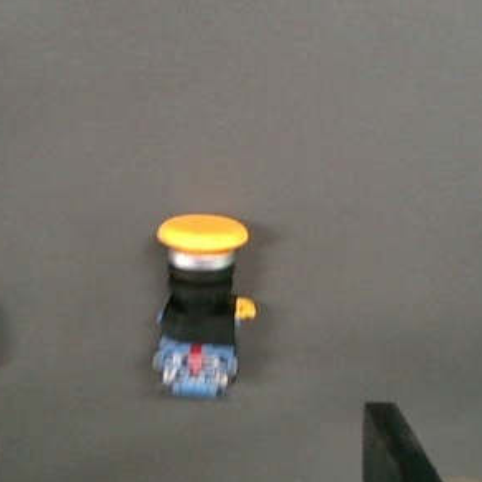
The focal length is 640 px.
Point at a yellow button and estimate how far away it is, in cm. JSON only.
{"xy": [198, 235], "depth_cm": 26.6}
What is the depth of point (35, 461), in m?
0.323
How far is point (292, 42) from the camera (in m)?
0.282
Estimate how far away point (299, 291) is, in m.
0.301
